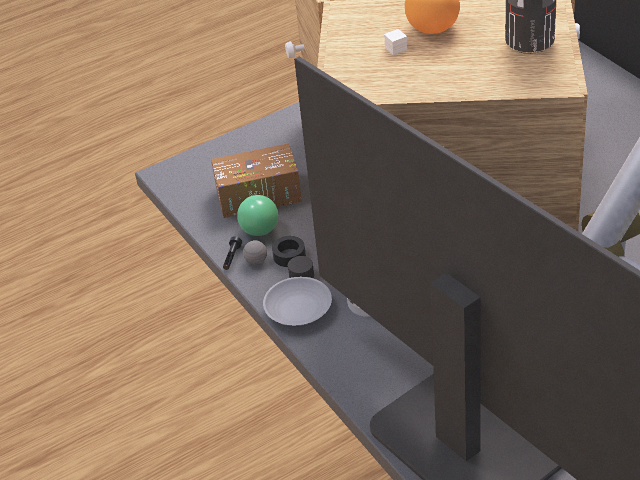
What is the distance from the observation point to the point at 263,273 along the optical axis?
6.107 feet

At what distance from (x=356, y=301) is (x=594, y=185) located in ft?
1.672

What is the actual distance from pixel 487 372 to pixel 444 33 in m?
0.509

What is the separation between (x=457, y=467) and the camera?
61.10 inches

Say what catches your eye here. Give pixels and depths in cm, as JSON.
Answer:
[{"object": "ball", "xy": [255, 252], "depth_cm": 185.3}, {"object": "monitor", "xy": [473, 302], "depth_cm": 138.5}]

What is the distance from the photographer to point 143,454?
282.7 centimetres

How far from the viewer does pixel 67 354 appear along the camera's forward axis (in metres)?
3.084

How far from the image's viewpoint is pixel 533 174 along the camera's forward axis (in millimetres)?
1671

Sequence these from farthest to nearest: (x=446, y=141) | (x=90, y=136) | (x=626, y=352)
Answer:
(x=90, y=136) > (x=446, y=141) > (x=626, y=352)

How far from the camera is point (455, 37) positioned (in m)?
1.709

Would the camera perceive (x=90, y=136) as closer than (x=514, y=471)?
No

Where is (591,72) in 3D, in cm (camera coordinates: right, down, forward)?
(47.2, -29.1, 217.4)

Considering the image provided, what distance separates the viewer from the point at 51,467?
2.822m

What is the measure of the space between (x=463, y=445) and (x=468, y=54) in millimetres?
520

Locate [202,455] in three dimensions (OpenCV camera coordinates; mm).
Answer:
(-264, 484, 2811)

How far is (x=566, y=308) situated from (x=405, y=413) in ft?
1.353

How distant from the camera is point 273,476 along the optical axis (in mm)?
2750

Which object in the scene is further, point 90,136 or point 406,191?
point 90,136
